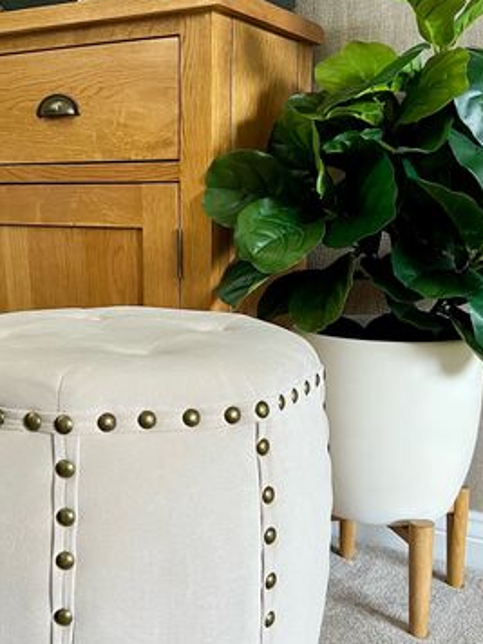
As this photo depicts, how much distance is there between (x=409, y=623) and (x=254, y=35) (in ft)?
3.13

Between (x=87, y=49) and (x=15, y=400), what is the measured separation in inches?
31.0

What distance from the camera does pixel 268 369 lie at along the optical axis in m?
0.85

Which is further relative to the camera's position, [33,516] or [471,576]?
[471,576]

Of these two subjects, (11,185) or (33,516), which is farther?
(11,185)

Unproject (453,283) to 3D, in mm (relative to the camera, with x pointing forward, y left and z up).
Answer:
(1123, -280, 51)

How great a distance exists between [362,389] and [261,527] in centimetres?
44

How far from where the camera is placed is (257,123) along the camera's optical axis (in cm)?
139

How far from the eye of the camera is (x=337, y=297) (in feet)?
3.91

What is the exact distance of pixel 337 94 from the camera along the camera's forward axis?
3.81 ft

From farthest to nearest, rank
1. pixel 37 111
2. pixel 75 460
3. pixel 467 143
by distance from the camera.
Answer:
pixel 37 111 > pixel 467 143 > pixel 75 460

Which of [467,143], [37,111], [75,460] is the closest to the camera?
[75,460]

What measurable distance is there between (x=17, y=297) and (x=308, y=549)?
83 cm

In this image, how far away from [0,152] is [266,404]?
0.87 metres

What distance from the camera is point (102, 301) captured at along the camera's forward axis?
1.41 meters

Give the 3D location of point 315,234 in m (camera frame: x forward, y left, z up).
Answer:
(1.17, -0.10, 0.12)

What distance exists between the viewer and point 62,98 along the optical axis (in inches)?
54.5

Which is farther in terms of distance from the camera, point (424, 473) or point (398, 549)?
point (398, 549)

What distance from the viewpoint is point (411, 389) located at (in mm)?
1192

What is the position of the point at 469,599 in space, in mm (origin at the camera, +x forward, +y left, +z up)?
(1378, -376, -459)

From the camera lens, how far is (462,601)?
1371 millimetres

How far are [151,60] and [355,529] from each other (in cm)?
90

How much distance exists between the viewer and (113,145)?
4.45 feet
